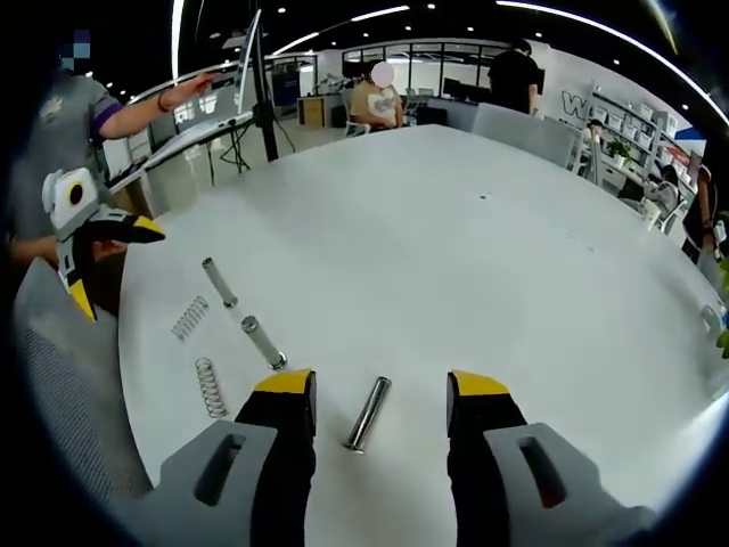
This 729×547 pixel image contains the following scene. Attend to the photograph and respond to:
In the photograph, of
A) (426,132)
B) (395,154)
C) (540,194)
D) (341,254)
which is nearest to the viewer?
(341,254)

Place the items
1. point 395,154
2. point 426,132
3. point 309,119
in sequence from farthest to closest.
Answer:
point 309,119 → point 426,132 → point 395,154

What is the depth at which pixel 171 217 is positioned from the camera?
0.383 metres

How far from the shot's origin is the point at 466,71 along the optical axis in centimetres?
374.8

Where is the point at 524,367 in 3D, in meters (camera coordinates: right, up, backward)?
(0.127, -0.083, -0.163)

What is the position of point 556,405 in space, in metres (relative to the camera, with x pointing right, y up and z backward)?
(0.150, -0.112, -0.132)

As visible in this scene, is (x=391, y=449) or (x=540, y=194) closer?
(x=391, y=449)

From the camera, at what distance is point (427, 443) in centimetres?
12.8

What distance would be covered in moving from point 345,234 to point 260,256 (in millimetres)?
111

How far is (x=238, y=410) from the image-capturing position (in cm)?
14.0

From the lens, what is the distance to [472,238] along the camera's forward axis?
0.965ft

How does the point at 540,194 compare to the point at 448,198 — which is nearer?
the point at 448,198

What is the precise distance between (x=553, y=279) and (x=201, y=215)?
575 millimetres

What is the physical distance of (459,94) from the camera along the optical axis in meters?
3.828

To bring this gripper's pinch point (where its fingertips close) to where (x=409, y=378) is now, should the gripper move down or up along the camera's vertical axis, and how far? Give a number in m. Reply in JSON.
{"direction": "down", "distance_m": 0.020}

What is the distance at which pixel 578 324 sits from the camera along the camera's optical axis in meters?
0.187

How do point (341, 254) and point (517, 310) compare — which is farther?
point (341, 254)

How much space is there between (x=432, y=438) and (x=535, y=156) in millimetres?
986

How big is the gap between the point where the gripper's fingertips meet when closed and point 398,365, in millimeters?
53

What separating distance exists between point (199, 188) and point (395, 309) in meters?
2.642

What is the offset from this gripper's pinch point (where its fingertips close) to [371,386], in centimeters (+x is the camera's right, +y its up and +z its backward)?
(-0.6, -2.5, -3.7)

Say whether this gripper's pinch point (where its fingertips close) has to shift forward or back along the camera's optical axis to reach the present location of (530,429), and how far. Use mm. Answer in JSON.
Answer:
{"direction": "back", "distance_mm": 75}

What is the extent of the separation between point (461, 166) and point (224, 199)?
20.76 inches

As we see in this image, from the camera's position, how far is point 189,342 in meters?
0.180

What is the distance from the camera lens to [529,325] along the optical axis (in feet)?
0.637

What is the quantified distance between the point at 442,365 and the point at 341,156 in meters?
0.533

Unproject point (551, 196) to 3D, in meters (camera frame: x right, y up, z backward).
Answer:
(0.406, 0.165, -0.424)
